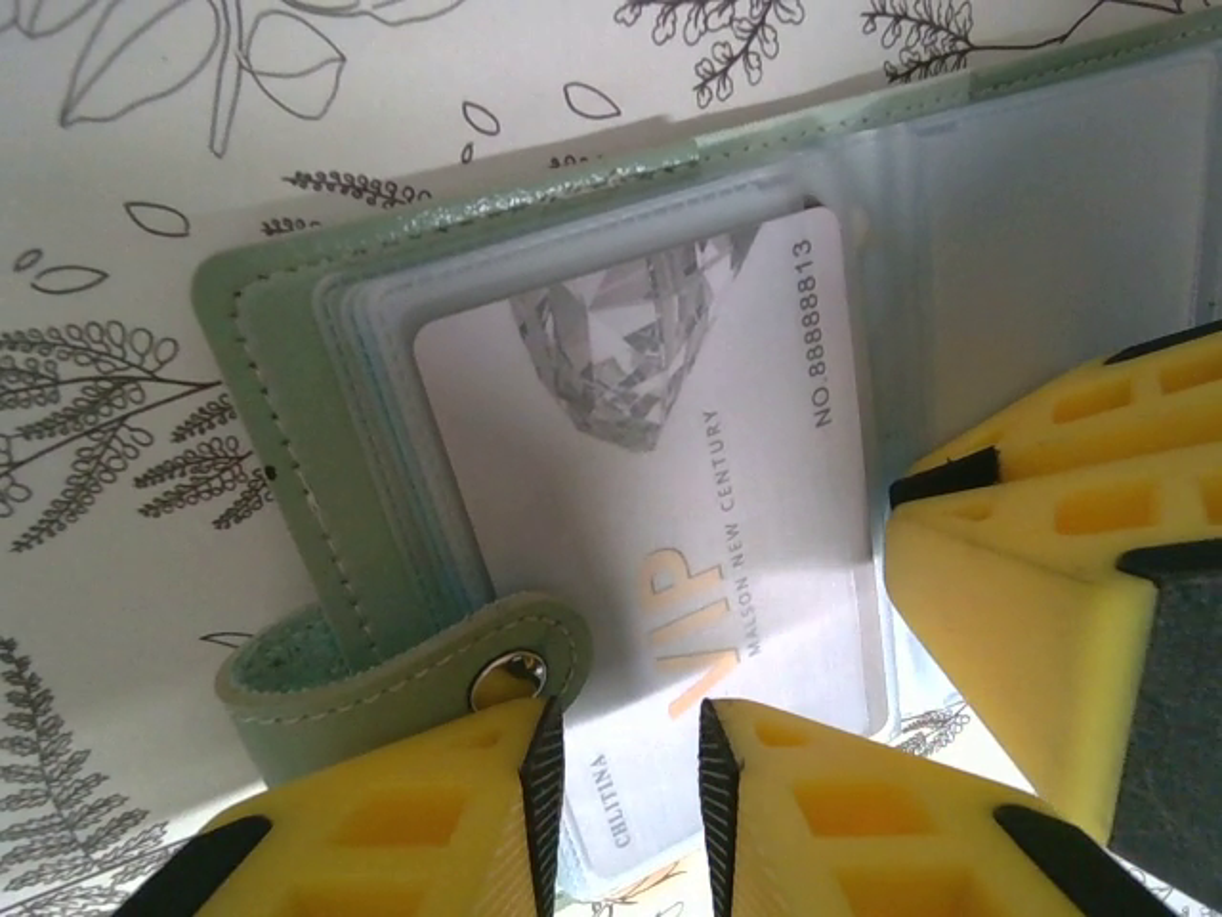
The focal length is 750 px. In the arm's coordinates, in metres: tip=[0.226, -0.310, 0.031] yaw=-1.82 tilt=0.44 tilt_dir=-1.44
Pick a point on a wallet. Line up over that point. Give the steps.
Wallet: pixel (995, 228)
Where the gripper would land: (608, 699)
Error right in the picture ≈ 0.062 m
Error up in the picture ≈ 0.060 m
Picture right, in the arm's axes = (cos(yaw), sin(yaw)) = (cos(-1.82), sin(-1.82)) = (-0.247, -0.969)
Picture up, in the arm's axes = (-sin(yaw), cos(yaw)) = (0.969, -0.247)
Move = error right × picture right + error up × picture up = 0.062 × (-0.247, -0.969) + 0.060 × (0.969, -0.247) = (0.043, -0.075) m
Target = tip + move = (0.226, -0.310) + (0.043, -0.075) = (0.269, -0.385) m
Length of the move = √(0.043² + (-0.075)²) = 0.086 m
Lined up before moving (within 0.02 m)? 0.086 ≥ 0.02, so no
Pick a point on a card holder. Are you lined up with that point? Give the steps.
Card holder: pixel (1028, 211)
Where the gripper would land: (608, 699)
Error right in the picture ≈ 0.068 m
Error up in the picture ≈ 0.063 m
Picture right, in the arm's axes = (cos(yaw), sin(yaw)) = (cos(-1.82), sin(-1.82)) = (-0.247, -0.969)
Picture up, in the arm's axes = (-sin(yaw), cos(yaw)) = (0.969, -0.247)
Move = error right × picture right + error up × picture up = 0.068 × (-0.247, -0.969) + 0.063 × (0.969, -0.247) = (0.044, -0.081) m
Target = tip + move = (0.226, -0.310) + (0.044, -0.081) = (0.270, -0.391) m
Length of the move = √(0.044² + (-0.081)²) = 0.092 m
Lined up (within 0.02 m)? 0.092 ≥ 0.02, so no
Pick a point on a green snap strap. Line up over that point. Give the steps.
Green snap strap: pixel (302, 711)
Where the gripper would land: (608, 699)
Error right in the picture ≈ -0.037 m
Error up in the picture ≈ 0.012 m
Picture right, in the arm's axes = (cos(yaw), sin(yaw)) = (cos(-1.82), sin(-1.82)) = (-0.247, -0.969)
Picture up, in the arm's axes = (-sin(yaw), cos(yaw)) = (0.969, -0.247)
Move = error right × picture right + error up × picture up = -0.037 × (-0.247, -0.969) + 0.012 × (0.969, -0.247) = (0.021, 0.033) m
Target = tip + move = (0.226, -0.310) + (0.021, 0.033) = (0.247, -0.277) m
Length of the move = √(0.021² + 0.033²) = 0.039 m
Lined up before moving (within 0.02 m)? 0.039 ≥ 0.02, so no
